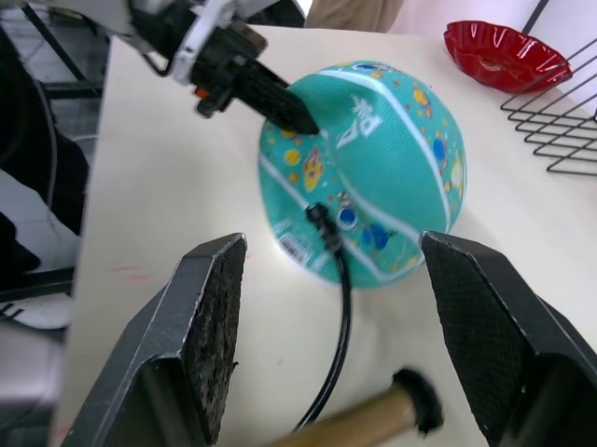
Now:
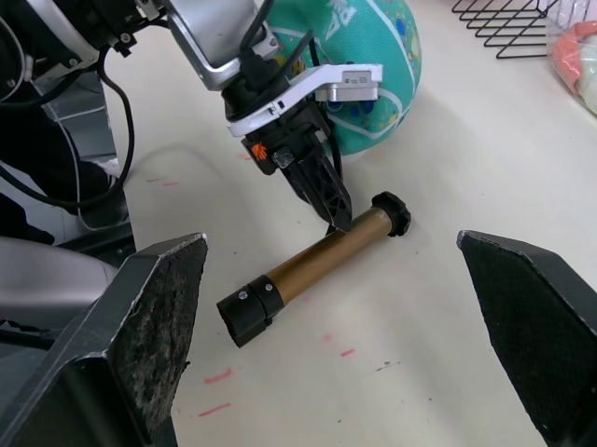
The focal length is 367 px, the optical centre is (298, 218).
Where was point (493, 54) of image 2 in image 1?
[544, 166]
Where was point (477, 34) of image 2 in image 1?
[527, 139]
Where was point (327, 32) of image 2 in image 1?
[341, 139]
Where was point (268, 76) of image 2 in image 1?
moved
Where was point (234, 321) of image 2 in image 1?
out of view
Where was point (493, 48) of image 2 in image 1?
[545, 158]
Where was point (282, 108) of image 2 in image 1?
moved
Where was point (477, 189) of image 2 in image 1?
hidden
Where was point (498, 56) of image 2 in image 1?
[549, 169]
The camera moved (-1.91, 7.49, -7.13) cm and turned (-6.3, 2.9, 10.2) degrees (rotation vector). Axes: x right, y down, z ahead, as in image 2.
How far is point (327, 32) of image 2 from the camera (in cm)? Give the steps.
Same point in image 1: (341, 139)
Lens distortion: small
Without the rotation = (341, 139) rotated by (6.3, -2.9, -10.2) degrees = (305, 91)
Disparity in y = 91 - 32 = 59 px
Pixels from centre = 91 - 218 = -127 px
Depth = (focal length * move down - pixels from centre * move ahead) / disparity = (367 * 7.49 - (-127) * (-7.13)) / 59 = (2748.83 - 905.51) / 59 = 1843.32 / 59 = 31.2 cm
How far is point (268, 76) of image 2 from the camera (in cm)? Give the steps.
Same point in image 1: it moved, so can't triangulate
Estimated depth: about 23.3 cm
